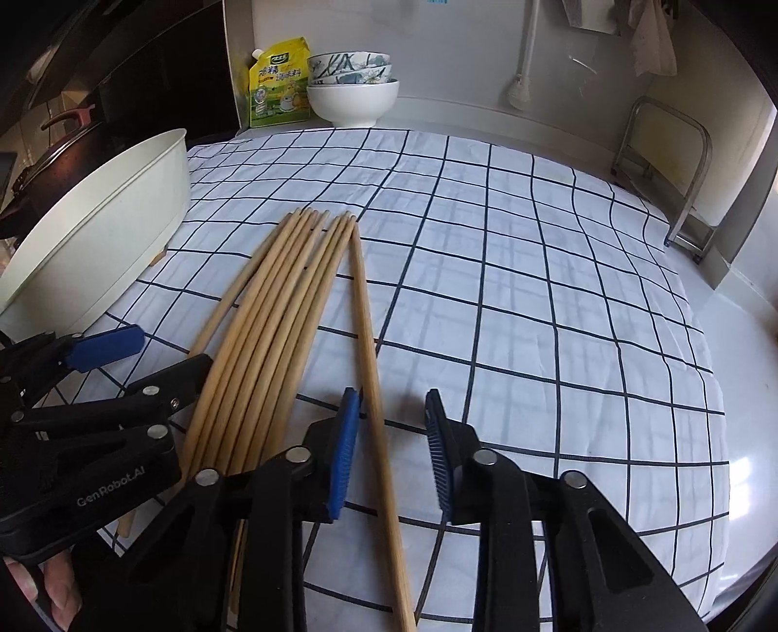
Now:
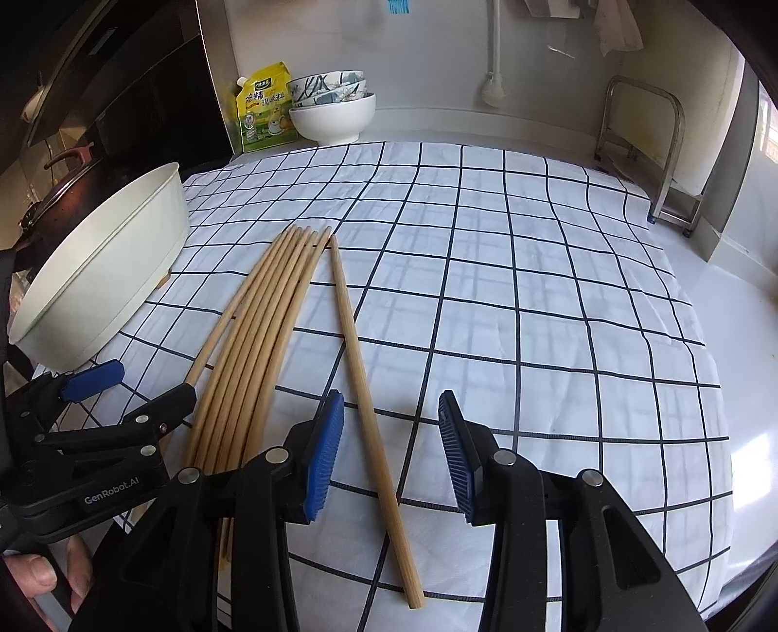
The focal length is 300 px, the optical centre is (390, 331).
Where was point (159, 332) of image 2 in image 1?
[152, 317]
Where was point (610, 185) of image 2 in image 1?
[632, 205]
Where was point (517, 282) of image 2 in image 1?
[552, 296]
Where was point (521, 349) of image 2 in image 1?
[559, 367]
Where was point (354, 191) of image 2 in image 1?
[376, 178]
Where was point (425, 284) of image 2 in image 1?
[462, 288]
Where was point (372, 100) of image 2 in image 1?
[396, 87]
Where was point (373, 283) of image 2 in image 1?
[406, 282]
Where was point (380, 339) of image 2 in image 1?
[418, 347]
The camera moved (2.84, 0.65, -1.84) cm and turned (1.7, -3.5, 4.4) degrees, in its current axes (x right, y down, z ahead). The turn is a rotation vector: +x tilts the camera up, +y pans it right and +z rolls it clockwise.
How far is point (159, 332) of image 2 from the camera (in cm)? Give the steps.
Same point in image 1: (152, 317)
Lens distortion: too large to triangulate
Depth ~ 18.2 cm
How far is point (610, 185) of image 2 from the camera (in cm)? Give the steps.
Same point in image 1: (632, 205)
Lens distortion: too large to triangulate
Depth ~ 22.7 cm
